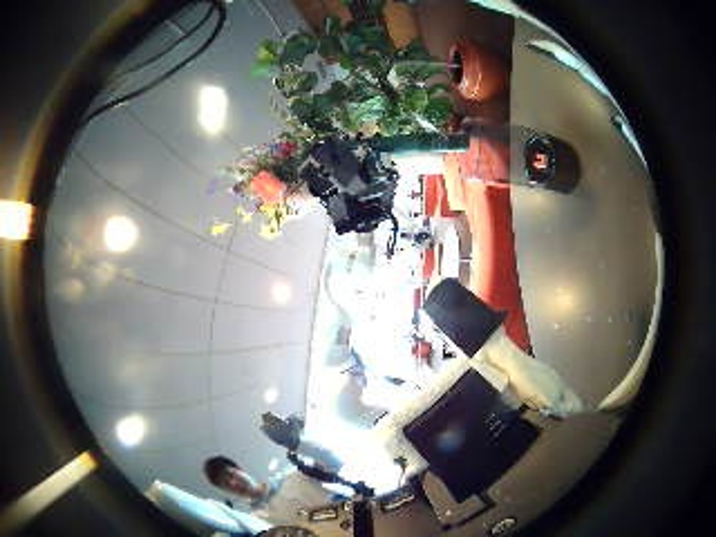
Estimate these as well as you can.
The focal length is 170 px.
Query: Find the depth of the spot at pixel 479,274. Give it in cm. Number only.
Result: 87.0
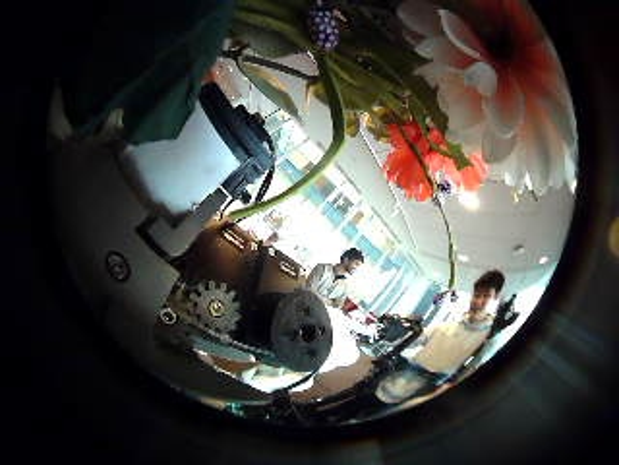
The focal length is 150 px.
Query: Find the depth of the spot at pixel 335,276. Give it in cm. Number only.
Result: 110.4
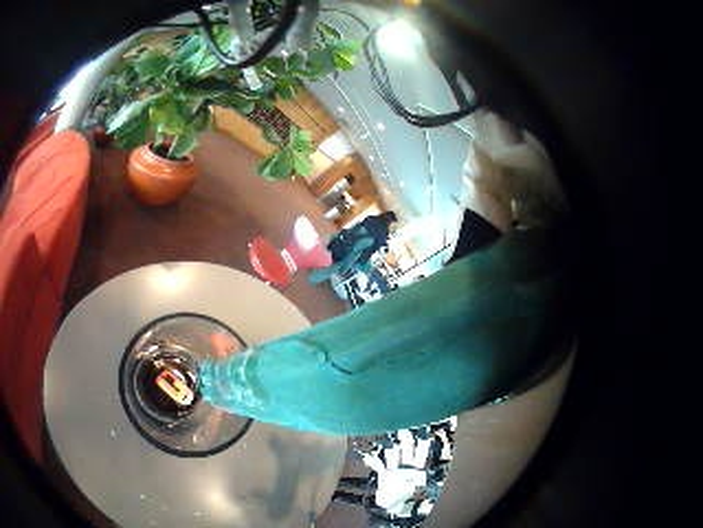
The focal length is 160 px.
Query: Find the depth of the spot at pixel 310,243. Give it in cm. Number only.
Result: 128.6
